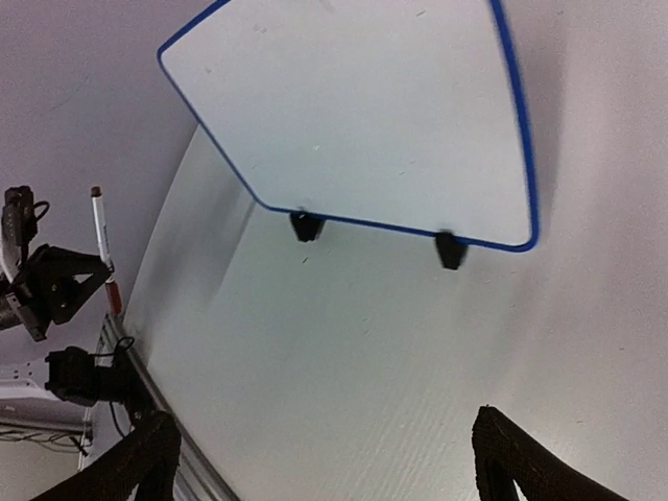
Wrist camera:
**Can you see whether the point at 353,168 or the point at 98,166 is farther from the camera?**
The point at 98,166.

**I need to know which is nearer the camera, the point at 476,137 or the point at 367,228.**
The point at 476,137.

**Please tell me whether the point at 221,240 or the point at 164,91 is farther from the camera.**
The point at 164,91.

**Tell me how far into the scene the point at 183,60 sits, measured from the camera.**
About 25.2 centimeters.

